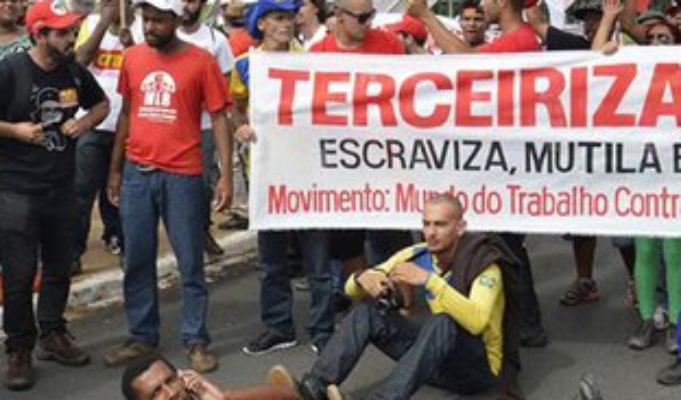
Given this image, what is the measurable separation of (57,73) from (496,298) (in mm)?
2573

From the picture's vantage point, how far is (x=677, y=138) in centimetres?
495

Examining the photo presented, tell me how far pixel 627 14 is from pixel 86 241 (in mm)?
4339

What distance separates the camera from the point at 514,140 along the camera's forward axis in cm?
519

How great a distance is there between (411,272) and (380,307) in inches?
12.0

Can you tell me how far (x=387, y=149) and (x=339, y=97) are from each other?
1.29ft

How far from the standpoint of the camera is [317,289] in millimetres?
5469

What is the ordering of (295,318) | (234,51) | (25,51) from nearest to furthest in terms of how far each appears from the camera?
1. (25,51)
2. (295,318)
3. (234,51)

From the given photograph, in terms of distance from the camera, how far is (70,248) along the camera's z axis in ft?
17.7

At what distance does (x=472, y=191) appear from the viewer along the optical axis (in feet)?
17.2

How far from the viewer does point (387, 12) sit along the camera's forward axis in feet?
40.7

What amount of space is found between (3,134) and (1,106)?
7.1 inches

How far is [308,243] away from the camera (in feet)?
18.0

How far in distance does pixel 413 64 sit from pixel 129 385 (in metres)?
2.45

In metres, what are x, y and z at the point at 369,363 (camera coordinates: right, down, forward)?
(0.16, 0.89, 5.36)

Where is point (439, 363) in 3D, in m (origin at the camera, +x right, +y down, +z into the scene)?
(0.45, 0.73, 4.40)

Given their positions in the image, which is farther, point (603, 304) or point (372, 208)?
point (603, 304)

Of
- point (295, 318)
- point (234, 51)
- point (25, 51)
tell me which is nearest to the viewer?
point (25, 51)

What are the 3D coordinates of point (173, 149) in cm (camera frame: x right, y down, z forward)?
(-89, -27, 516)

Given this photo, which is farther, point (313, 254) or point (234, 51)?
point (234, 51)

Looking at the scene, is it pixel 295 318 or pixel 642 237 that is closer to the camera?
pixel 642 237

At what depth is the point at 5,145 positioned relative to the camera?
5067 millimetres

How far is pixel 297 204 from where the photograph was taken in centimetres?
539
